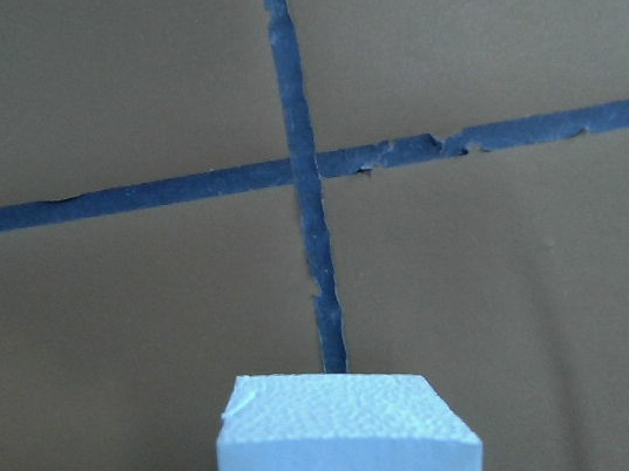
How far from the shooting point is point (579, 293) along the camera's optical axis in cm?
19.4

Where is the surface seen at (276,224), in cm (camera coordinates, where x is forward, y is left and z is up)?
(20.2, 1.4, 0.4)

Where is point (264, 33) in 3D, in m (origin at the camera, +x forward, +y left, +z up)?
(0.204, 0.019, 0.076)

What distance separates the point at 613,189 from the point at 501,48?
6.3 centimetres

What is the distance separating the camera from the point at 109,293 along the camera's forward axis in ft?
0.673

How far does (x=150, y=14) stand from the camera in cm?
20.7

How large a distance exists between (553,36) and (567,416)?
13.4 cm

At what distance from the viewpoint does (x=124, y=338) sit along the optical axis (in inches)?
8.05

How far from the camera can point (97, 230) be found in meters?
0.206

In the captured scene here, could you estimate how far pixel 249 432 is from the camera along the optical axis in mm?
114

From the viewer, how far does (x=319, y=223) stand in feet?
0.658

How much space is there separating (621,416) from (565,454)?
0.076ft

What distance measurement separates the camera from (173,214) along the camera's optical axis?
204 mm

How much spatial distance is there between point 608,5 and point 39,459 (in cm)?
27.0

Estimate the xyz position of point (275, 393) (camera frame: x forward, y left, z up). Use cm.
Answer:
(13.4, 1.0, -3.9)

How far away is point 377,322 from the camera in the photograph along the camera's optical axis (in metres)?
0.198

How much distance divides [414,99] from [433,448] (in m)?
0.128

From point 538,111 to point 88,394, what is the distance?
0.646 feet
